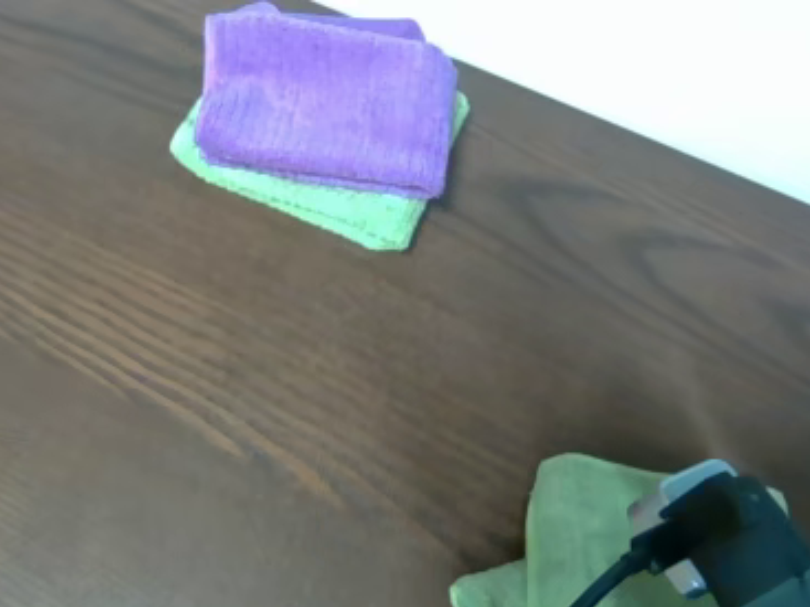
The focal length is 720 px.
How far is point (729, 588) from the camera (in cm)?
23.4
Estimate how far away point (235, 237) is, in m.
0.457
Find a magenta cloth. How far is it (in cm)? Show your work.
Position in the image: (327, 91)
Endpoints: (206, 87), (452, 113)
Size in the image = √((452 − 206)² + (113 − 87)²) = 247 px
Real size ≈ 15.1 cm
Distance = focal length × real size ÷ size in the image = 720 × 15.1 ÷ 247 = 44.0 cm
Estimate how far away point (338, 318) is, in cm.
43.7
